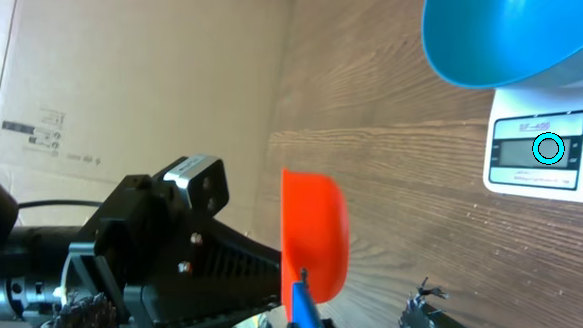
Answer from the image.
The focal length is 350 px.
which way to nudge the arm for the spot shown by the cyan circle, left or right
right
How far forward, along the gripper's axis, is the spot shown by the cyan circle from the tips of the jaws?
17.5cm
